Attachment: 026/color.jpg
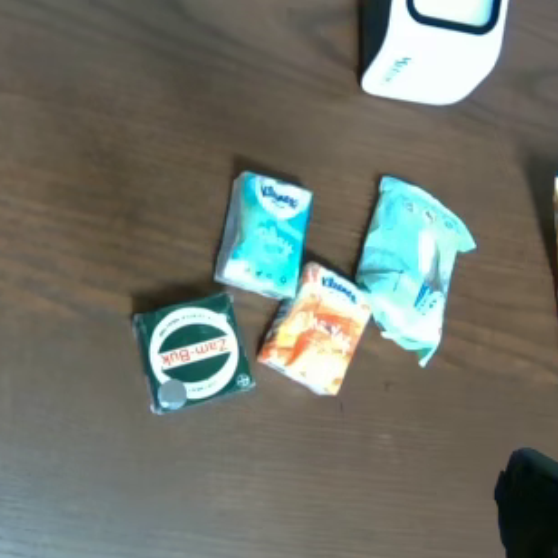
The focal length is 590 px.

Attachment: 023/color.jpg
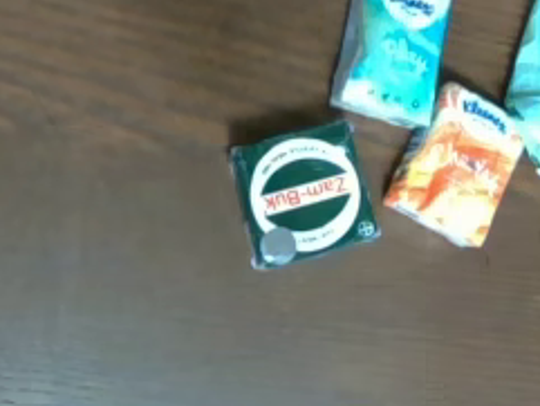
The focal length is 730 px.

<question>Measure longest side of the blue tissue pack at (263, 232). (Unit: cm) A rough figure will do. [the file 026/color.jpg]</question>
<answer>8 centimetres</answer>
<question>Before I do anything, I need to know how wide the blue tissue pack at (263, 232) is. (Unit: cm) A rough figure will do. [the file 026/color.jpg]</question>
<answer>5 centimetres</answer>
